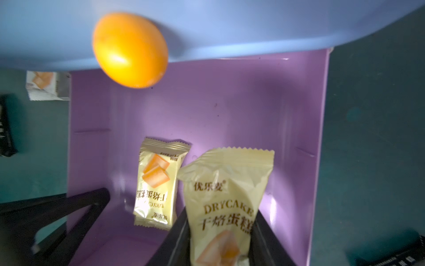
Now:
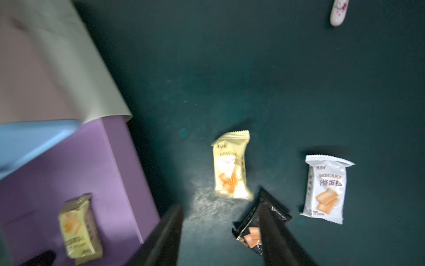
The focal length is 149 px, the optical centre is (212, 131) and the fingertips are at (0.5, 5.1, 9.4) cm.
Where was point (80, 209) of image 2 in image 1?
[175, 159]
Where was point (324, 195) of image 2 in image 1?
out of view
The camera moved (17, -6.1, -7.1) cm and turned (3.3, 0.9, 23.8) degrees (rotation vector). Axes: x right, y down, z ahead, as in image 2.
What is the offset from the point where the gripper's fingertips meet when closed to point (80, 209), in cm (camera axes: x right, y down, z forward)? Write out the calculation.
In image 1: (175, 159)
Lens distortion: small
Corrected for the turn = (175, 159) rotated by (-3.3, -0.9, -23.8) degrees = (189, 181)
Disparity in x = 189 - 80 = 109 px
Pixels from centre = 189 - 212 = -23 px
Depth = (focal length * move right - pixels from centre * move ahead) / disparity = (149 * 17 - (-23) * (-7.1)) / 109 = (2533 - 163.3) / 109 = 2369.7 / 109 = 21.7 cm
Right of the camera ~ -19.4 cm
Down from the camera ~ 10.6 cm
Offset = (right, down, depth) - fingertips = (-19.4, 10.6, 21.7) - (0.5, 5.1, 9.4) = (-19.9, 5.5, 12.3) cm
Would closing now pinch that exact spot? no
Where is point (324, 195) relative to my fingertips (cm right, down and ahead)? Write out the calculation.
In image 1: out of view, so can't triangulate
Depth by eye ~ 20.5 cm
Right of the camera ~ 15.4 cm
Down from the camera ~ 8.1 cm
Offset = (right, down, depth) - fingertips = (15.4, 8.1, 20.5) - (0.5, 5.1, 9.4) = (14.9, 3.0, 11.1) cm
Would closing now pinch that exact spot? no
